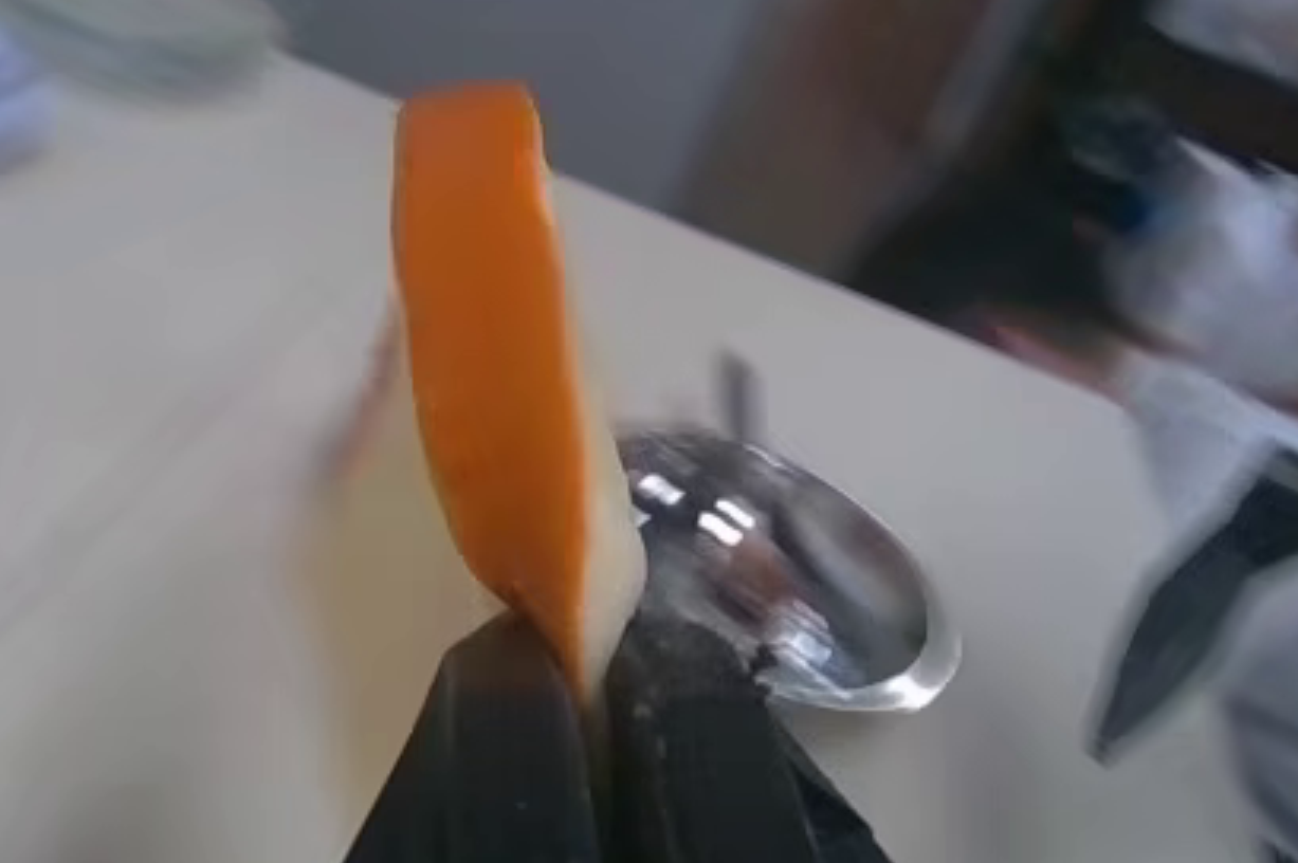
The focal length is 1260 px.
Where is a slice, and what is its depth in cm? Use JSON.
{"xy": [499, 375], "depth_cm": 9.3}
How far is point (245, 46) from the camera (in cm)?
67.5
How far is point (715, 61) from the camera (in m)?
0.817
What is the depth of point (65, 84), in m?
0.604
